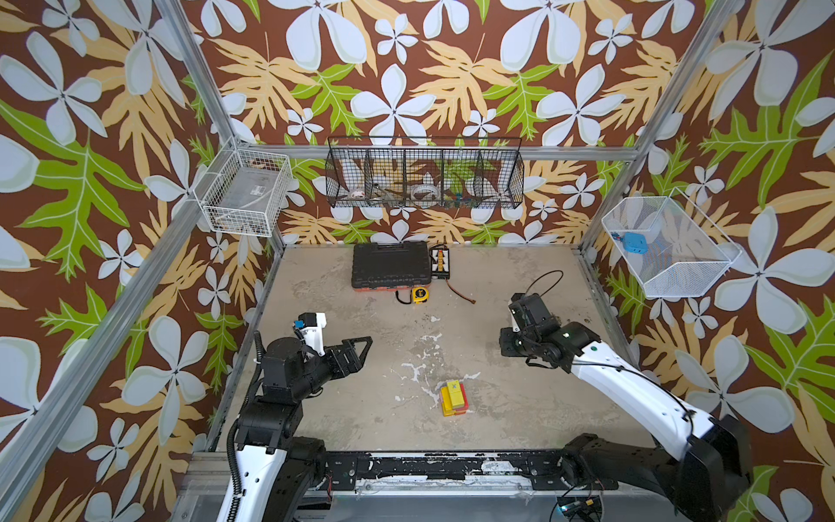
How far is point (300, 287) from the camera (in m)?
1.108
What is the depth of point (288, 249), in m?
1.248
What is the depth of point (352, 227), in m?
1.206
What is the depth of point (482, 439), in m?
0.809
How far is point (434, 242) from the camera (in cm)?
124.9
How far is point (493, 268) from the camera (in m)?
1.160
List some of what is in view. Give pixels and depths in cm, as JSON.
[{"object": "yellow tape measure", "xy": [420, 294], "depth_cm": 105.7}, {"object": "red cable piece", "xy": [455, 292], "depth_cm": 109.0}, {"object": "black tool case", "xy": [392, 265], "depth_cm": 113.3}, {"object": "black wire basket", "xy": [469, 172], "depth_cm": 98.3}, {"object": "white mesh basket", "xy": [658, 240], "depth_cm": 88.8}, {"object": "white wire basket", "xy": [248, 189], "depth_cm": 87.9}]
